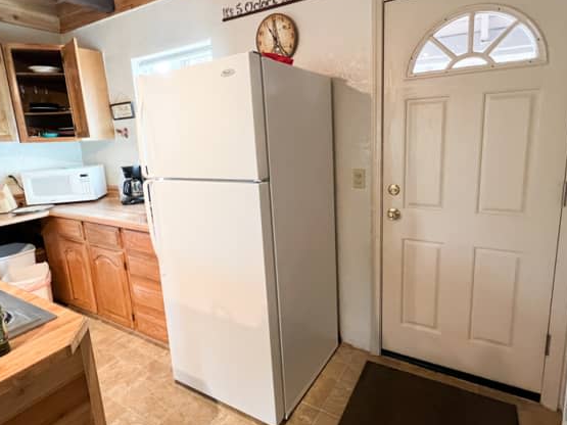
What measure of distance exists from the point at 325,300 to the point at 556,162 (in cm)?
134

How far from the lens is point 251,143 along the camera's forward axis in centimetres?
147

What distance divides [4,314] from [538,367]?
231cm

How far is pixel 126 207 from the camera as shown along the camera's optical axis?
2811 mm

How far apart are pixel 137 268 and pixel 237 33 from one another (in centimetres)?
167

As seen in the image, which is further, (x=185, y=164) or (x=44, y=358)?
(x=185, y=164)

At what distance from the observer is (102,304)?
2.74m

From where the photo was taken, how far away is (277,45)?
2209mm

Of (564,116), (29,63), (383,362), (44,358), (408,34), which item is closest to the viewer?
(44,358)

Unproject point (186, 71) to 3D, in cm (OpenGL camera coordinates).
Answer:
(-42, 61, -158)

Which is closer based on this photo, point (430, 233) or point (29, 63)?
point (430, 233)

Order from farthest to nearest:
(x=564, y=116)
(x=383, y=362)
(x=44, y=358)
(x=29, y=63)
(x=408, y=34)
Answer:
(x=29, y=63), (x=383, y=362), (x=408, y=34), (x=564, y=116), (x=44, y=358)

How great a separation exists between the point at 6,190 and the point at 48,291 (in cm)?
87

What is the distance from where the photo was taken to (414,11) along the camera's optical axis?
1.79m

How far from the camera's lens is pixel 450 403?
70.6 inches

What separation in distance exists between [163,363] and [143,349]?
0.25 meters

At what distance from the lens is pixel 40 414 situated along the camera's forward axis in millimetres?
966

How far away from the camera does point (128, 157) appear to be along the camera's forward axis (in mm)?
3186

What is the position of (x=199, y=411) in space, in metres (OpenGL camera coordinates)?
(-0.44, -1.05, -1.86)

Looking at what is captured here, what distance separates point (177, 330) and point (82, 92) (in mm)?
2154

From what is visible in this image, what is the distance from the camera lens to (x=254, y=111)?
1.45 meters

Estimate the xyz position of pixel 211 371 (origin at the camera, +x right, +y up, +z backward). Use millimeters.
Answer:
(-378, -846, -1876)

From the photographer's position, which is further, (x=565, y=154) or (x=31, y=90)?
(x=31, y=90)
